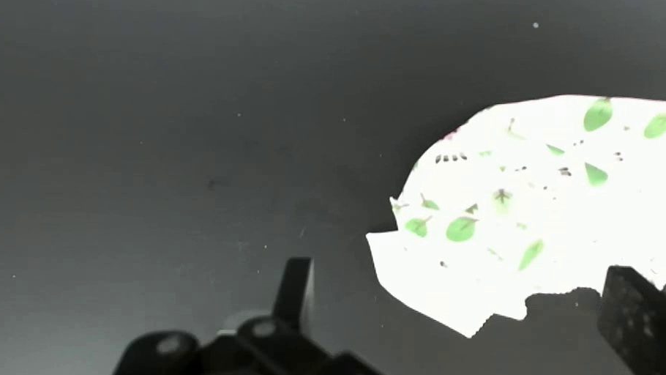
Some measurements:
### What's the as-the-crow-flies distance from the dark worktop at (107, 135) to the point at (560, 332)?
~31.6 cm.

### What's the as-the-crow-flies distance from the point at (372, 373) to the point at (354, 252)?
~24.9 cm.

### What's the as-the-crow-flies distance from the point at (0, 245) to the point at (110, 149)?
~14.7 cm.

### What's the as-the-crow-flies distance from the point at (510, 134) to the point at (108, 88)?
~24.6 cm.

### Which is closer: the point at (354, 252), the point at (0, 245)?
The point at (354, 252).

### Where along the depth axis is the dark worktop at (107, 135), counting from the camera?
~36.2 cm.

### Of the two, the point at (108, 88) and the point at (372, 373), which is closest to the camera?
The point at (372, 373).

